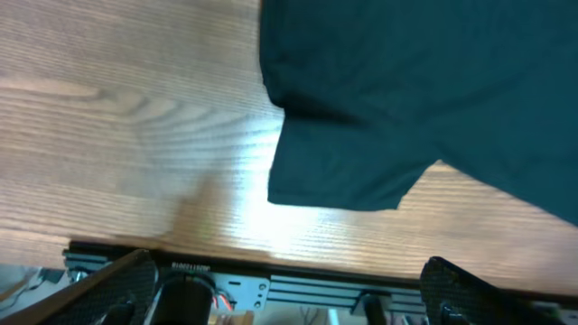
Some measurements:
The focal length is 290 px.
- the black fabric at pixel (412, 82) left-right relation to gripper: Right
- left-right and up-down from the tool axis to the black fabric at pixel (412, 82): Right 11.0 centimetres, up 2.2 centimetres
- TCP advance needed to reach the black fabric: 19.7 centimetres
